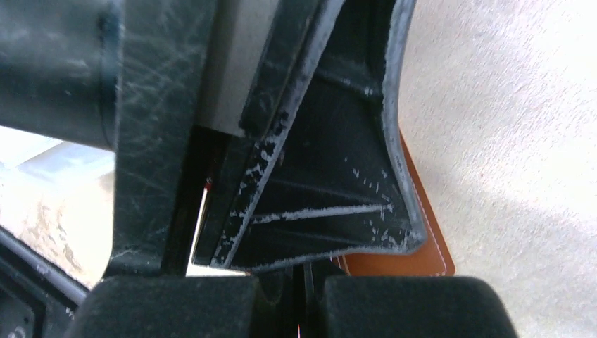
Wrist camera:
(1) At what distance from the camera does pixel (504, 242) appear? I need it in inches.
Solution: 5.0 inches
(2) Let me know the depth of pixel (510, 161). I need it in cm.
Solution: 12.1 centimeters
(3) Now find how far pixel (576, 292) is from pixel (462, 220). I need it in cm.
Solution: 5.2 centimeters
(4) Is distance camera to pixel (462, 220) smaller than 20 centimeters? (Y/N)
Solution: Y
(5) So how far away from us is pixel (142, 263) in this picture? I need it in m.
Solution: 0.062 meters
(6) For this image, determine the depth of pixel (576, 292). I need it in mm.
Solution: 123 millimeters
